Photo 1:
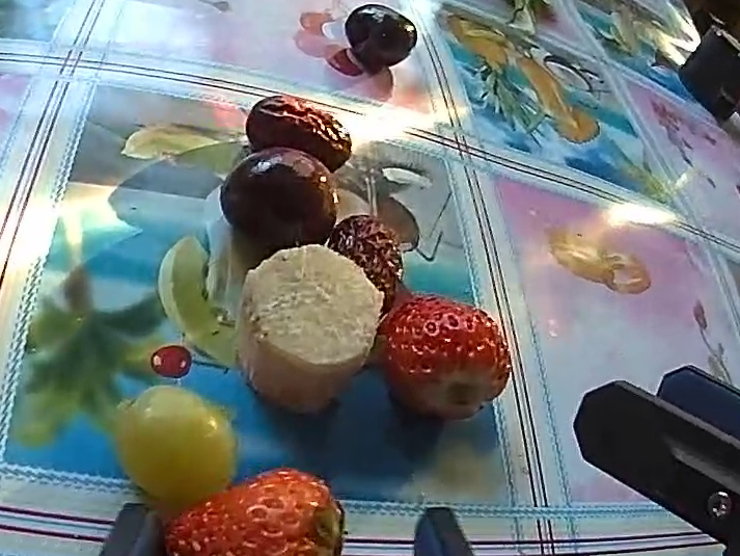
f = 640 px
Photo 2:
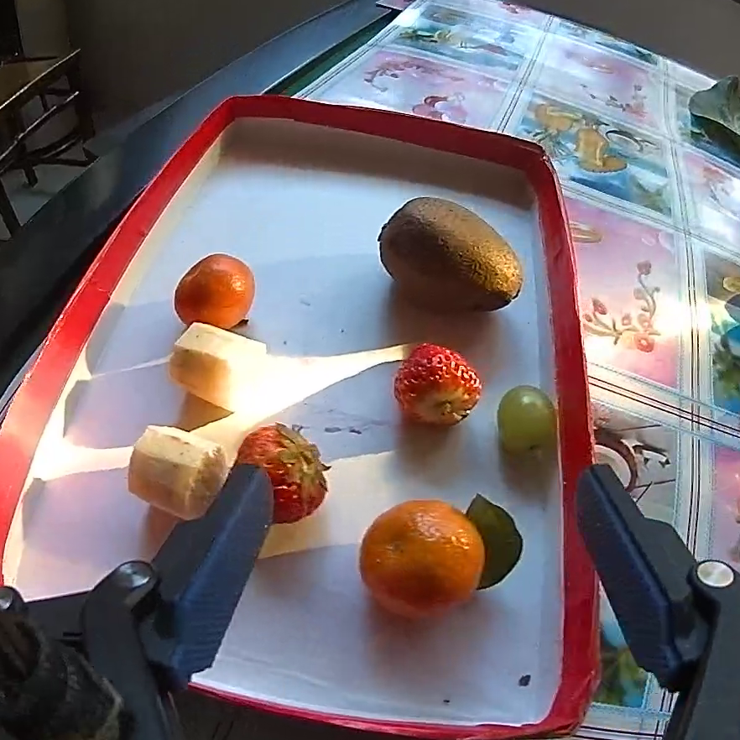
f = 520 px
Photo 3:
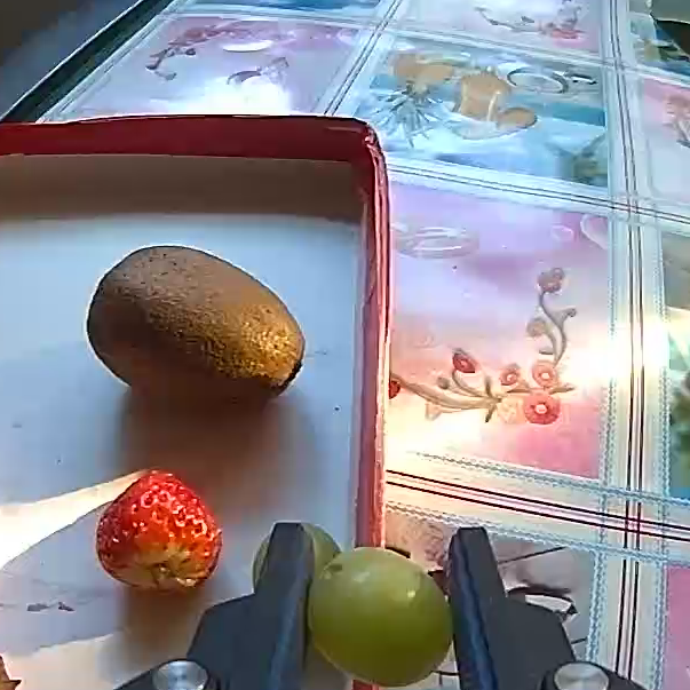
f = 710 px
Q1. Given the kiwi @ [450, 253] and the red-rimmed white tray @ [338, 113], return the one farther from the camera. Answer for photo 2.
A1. red-rimmed white tray

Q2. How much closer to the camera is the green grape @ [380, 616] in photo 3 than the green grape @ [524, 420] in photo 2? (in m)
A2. 0.078

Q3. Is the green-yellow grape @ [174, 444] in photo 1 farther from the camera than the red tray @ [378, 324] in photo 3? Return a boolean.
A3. False

